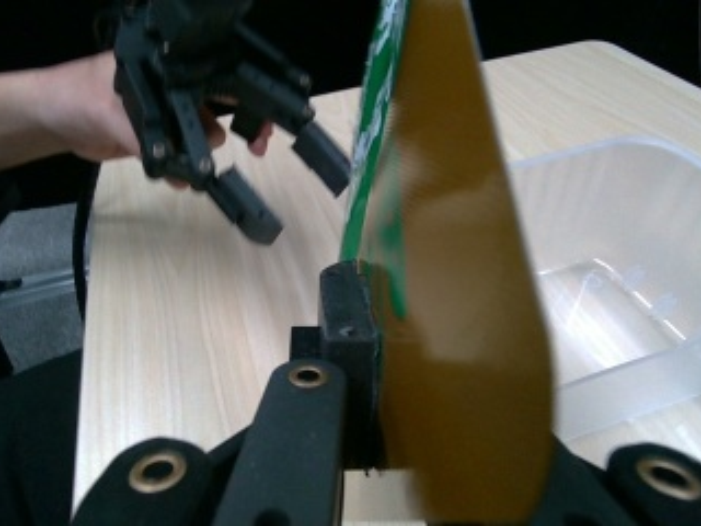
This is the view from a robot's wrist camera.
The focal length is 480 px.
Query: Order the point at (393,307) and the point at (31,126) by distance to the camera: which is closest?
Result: point at (393,307)
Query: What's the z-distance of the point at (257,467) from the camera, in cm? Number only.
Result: 5.4
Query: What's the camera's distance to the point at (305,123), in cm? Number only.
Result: 26.0
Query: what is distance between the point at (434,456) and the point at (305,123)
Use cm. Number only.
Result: 22.2
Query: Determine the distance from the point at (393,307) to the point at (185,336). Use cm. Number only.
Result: 25.3
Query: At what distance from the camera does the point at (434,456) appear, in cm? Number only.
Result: 6.7
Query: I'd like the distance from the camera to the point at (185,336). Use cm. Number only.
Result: 30.3
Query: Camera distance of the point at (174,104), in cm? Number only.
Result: 22.7
